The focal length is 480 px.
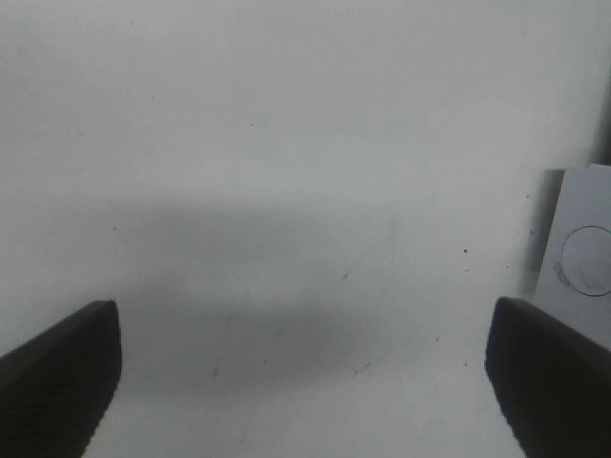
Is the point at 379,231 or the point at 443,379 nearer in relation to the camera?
the point at 379,231

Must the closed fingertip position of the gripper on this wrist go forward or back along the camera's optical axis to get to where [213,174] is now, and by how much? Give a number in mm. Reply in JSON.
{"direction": "forward", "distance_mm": 98}

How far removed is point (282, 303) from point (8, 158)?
13.8cm

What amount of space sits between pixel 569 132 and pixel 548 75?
1.49 inches

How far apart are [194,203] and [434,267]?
0.462 ft

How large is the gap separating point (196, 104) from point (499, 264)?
0.654ft

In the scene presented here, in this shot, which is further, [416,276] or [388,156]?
[416,276]

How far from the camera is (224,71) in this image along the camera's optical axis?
210 millimetres

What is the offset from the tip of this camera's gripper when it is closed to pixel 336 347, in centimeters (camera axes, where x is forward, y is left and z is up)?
(14.3, -1.7, -4.4)

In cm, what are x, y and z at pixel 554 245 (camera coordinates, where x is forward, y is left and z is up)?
(26.9, -13.9, -2.0)

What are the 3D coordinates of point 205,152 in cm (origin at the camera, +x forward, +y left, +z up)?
(21.5, 4.5, 2.6)

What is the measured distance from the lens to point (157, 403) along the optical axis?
235mm

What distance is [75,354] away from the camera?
9.7cm

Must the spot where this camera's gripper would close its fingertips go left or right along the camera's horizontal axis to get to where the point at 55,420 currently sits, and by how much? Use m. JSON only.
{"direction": "left", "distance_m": 0.047}

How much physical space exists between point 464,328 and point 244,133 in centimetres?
17.9

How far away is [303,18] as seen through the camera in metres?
0.22

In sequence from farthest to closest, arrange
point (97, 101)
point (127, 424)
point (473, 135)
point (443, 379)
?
point (443, 379)
point (473, 135)
point (127, 424)
point (97, 101)

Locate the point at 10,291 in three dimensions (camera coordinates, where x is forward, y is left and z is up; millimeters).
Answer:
(202, 124, -34)

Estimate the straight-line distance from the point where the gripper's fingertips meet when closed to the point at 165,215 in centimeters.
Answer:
11.8

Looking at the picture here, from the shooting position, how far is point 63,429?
9.3 cm

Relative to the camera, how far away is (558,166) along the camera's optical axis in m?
0.29

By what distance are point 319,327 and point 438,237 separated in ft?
0.28

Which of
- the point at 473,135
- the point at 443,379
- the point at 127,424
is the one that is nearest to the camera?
the point at 127,424

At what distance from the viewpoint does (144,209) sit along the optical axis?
212mm

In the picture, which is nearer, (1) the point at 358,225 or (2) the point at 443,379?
(1) the point at 358,225

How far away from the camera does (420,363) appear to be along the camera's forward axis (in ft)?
0.94

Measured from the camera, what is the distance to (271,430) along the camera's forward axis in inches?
10.28
